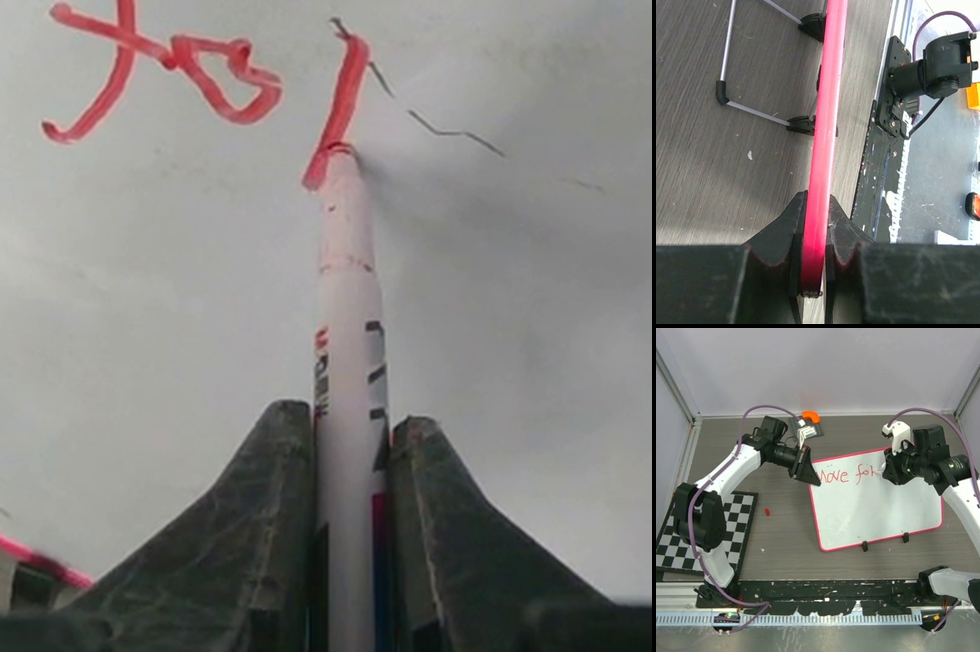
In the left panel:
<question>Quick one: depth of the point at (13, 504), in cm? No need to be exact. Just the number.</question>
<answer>34</answer>
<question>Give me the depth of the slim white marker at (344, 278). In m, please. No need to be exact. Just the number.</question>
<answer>0.15</answer>
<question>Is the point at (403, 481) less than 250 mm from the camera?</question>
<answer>yes</answer>
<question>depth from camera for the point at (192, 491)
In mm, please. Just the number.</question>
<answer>287</answer>
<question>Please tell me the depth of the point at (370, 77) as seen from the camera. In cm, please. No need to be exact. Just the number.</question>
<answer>16</answer>
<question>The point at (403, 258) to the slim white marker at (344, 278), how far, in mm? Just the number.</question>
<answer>44</answer>
